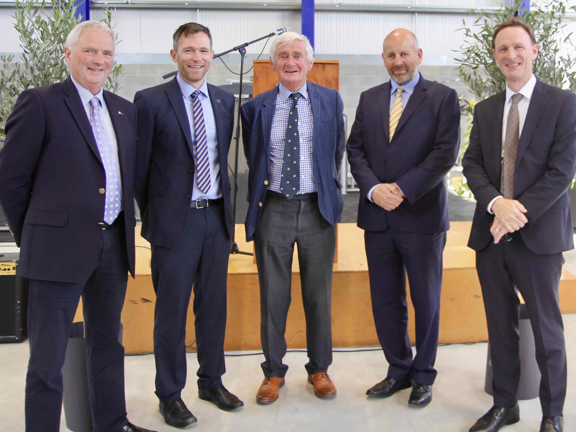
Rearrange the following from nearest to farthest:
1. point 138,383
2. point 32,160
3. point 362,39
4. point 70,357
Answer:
point 32,160, point 70,357, point 138,383, point 362,39

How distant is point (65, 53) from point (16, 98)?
104 centimetres

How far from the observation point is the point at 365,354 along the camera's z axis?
3.14 meters

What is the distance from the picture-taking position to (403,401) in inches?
99.6

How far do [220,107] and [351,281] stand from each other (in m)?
1.41

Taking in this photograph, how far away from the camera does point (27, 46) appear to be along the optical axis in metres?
2.64

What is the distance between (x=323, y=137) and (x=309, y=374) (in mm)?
1266

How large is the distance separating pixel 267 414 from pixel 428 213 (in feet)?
4.09

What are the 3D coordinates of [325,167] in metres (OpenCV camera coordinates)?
(0.18, -0.24, 2.47)

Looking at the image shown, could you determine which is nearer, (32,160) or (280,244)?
(32,160)

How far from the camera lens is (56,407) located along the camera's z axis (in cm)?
186

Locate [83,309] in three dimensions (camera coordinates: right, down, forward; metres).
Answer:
(-0.83, 0.38, 2.06)

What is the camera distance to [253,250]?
3832 mm

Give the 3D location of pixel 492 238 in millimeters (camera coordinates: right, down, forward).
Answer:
(884, 98, 2169)

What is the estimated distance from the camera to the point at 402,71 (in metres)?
2.38

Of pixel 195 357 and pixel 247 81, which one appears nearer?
pixel 195 357

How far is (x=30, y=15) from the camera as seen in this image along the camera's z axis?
2.78m

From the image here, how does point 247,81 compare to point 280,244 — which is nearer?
point 280,244

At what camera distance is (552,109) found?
200 cm

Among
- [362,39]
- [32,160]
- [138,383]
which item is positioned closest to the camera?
[32,160]

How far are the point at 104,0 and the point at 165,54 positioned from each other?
113 cm

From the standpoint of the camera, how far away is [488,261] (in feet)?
7.24

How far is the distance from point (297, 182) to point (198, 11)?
635 cm
